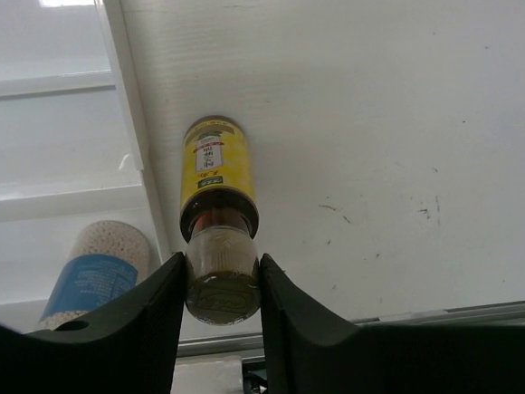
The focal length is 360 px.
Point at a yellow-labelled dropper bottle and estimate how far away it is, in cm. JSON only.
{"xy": [218, 216], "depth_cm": 14.4}
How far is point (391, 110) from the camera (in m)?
0.248
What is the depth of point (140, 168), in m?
0.217
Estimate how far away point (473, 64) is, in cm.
23.6
